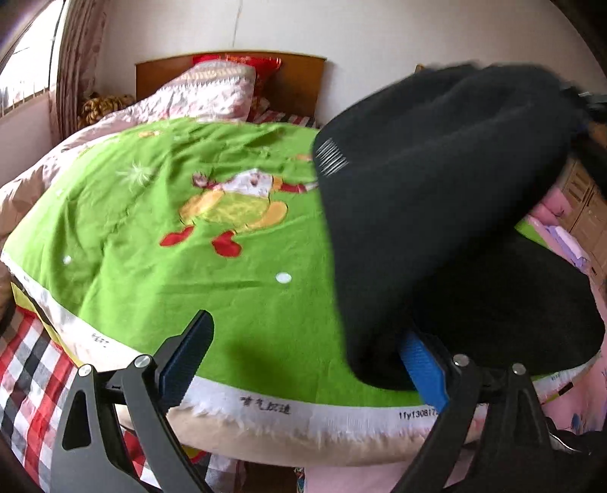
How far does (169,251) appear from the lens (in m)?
0.162

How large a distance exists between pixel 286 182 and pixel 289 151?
12.0 centimetres

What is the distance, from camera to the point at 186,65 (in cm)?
111.4

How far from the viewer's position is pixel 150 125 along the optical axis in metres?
0.356

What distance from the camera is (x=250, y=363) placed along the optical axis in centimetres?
11.3

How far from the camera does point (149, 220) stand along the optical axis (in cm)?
18.6

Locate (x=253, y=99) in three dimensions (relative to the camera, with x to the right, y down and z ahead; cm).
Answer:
(-26.2, -82.1, 107.4)

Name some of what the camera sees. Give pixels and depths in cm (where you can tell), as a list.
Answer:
- pants (436,182)
- green blanket (159,212): 19.2 cm

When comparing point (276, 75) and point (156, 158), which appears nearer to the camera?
point (156, 158)

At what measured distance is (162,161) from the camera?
24.3cm

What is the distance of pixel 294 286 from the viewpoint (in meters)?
0.158

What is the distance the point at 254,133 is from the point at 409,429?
0.449m

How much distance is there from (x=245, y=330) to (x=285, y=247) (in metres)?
0.078

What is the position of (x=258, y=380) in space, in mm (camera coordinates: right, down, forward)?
(-22, 67, 106)

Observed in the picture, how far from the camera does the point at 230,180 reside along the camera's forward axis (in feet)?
0.820

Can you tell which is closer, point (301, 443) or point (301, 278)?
point (301, 443)

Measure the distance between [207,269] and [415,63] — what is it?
1791 millimetres

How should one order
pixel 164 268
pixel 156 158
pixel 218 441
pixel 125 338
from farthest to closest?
pixel 156 158, pixel 164 268, pixel 125 338, pixel 218 441
